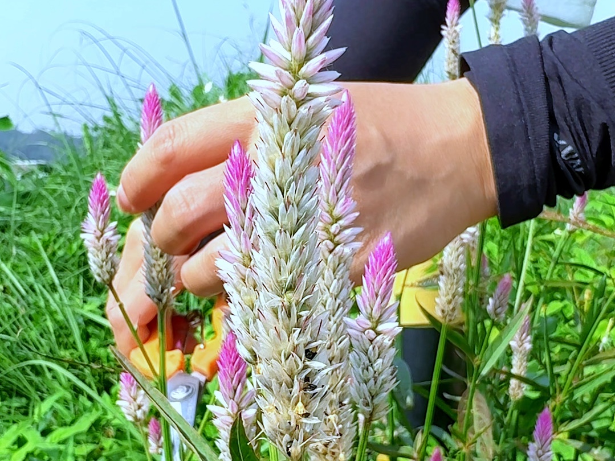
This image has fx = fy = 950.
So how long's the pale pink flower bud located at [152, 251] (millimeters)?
88 millimeters
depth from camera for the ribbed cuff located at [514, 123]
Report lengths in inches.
16.0 inches
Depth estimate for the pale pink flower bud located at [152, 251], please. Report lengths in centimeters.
37.6 centimeters
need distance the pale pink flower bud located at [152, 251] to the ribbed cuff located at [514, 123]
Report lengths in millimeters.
163 millimeters
